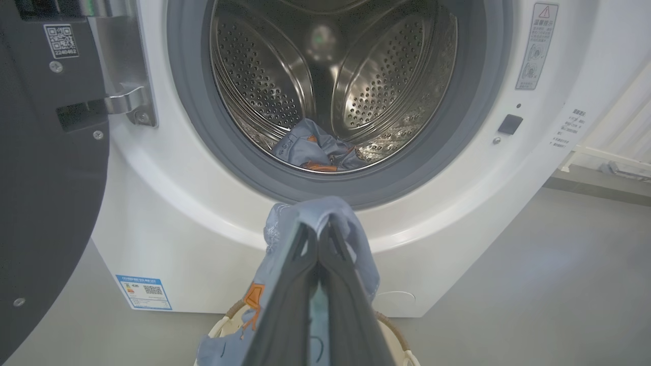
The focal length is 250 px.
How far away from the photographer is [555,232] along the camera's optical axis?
912 millimetres

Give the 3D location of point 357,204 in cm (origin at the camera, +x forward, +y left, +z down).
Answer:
(33.8, -4.4, 3.7)

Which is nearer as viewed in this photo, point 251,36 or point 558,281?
point 251,36

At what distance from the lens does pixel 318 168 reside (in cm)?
41.3

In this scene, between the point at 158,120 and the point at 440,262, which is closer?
the point at 158,120

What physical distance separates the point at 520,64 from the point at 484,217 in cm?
20.8

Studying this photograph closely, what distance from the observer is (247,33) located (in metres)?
0.449

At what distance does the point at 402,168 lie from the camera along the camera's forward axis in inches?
13.60

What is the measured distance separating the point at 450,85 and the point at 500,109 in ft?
0.210

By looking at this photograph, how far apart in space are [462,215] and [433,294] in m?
0.226

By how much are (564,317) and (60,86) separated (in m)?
1.018

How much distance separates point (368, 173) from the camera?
1.222 feet

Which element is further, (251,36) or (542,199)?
(542,199)

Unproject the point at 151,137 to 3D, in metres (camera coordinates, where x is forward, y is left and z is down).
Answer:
(0.255, 0.182, -0.042)

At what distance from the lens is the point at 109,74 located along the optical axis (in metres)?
0.195

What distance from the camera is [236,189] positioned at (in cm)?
30.8

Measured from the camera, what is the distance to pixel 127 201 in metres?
0.282
